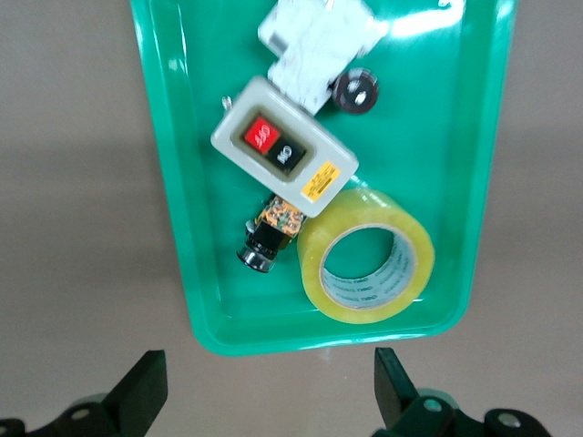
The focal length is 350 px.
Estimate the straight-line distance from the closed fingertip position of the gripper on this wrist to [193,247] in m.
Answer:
0.154

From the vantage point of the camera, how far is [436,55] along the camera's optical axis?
27.4cm

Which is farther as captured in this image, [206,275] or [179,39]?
[206,275]

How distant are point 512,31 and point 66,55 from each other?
324 millimetres

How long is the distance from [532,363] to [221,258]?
0.382m

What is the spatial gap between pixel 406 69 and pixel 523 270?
0.242m

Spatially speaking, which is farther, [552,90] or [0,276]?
[0,276]

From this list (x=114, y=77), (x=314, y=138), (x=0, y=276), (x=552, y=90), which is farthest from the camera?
(x=0, y=276)

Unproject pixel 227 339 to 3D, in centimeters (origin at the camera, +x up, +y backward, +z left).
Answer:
(-11.1, -33.4, 6.4)

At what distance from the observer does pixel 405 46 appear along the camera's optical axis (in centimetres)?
27.1

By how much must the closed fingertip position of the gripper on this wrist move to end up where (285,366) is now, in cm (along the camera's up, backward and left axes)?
(-9.5, -22.0, -0.1)

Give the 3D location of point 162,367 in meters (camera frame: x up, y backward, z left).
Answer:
(-0.061, -0.147, 0.055)

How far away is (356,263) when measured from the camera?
1.122 ft

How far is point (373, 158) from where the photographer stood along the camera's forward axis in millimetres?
303

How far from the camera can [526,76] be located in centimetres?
29.0

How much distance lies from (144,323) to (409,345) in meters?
0.281

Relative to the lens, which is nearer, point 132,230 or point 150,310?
point 132,230

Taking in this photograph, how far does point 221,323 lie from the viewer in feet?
1.114

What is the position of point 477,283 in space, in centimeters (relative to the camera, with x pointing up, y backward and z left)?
(-6.3, -36.4, -19.0)

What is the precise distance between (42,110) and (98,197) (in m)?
0.076

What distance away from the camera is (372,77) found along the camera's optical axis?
0.234 m

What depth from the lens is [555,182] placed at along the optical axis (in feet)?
1.076

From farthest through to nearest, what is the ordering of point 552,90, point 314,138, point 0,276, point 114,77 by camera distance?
point 0,276 → point 552,90 → point 114,77 → point 314,138

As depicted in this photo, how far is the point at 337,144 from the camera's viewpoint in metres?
0.250

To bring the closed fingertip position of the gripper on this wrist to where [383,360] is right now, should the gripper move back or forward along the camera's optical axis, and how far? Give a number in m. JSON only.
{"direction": "back", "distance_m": 0.029}

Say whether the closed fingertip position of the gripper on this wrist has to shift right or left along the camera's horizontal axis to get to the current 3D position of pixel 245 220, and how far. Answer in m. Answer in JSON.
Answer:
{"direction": "left", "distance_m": 0.033}

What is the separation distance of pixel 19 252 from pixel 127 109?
165 mm
